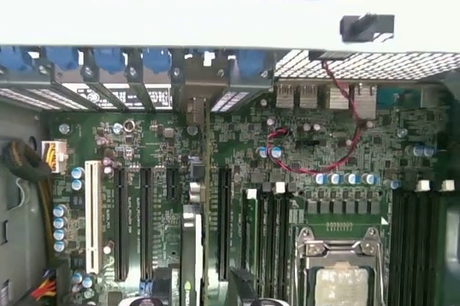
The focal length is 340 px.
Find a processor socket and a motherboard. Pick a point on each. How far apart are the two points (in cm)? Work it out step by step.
Processor socket: at (340, 284), depth ~ 26.9 cm
Motherboard: at (161, 143), depth ~ 26.6 cm
Difference in the image plane ~ 18.3 cm
Depth difference = 26.9 - 26.6 = 0.3 cm
Distance = sqrt(difference in the image plane**2 + depth difference**2) = sqrt(18.3**2 + 0.3**2) = 18.3 cm
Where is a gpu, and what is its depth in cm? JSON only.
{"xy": [191, 279], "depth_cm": 18.8}
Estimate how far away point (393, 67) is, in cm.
20.0
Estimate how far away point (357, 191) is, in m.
0.271
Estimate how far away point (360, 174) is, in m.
0.271
